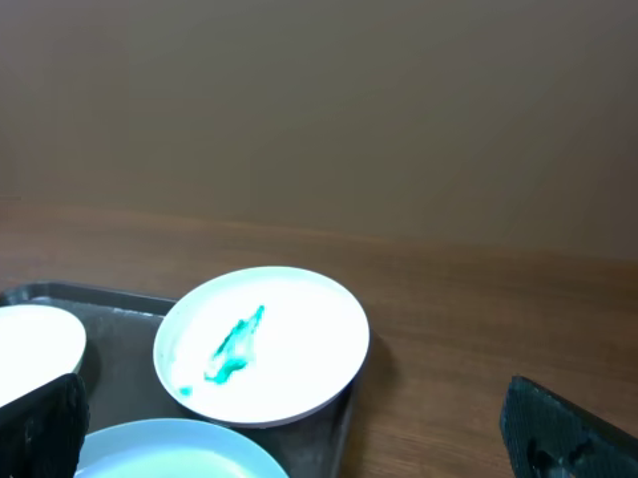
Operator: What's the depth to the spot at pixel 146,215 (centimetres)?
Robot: 70.0 centimetres, roughly.
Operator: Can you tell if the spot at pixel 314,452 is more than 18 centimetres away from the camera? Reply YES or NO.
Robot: YES
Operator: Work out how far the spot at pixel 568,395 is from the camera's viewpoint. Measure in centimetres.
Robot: It's 35.1 centimetres away.
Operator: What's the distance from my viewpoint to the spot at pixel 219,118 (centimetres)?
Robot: The spot at pixel 219,118 sits about 61.4 centimetres away.
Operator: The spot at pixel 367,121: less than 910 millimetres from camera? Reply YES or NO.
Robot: YES
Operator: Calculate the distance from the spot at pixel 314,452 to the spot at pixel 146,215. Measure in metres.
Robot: The distance is about 0.526 metres.
